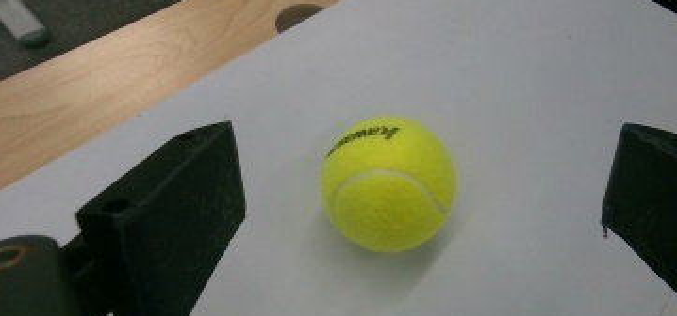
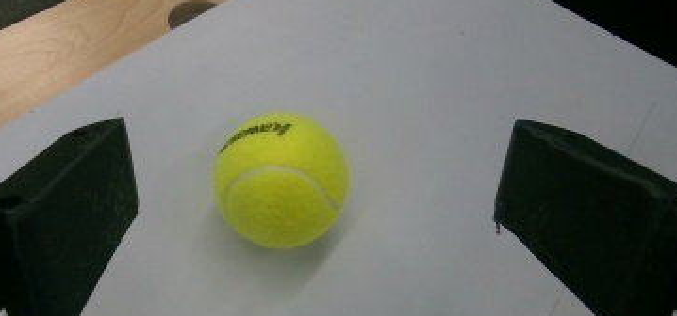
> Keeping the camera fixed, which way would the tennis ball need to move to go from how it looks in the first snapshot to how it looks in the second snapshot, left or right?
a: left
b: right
a
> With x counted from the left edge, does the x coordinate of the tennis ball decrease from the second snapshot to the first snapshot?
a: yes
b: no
b
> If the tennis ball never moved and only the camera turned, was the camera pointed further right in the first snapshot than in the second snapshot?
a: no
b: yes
a
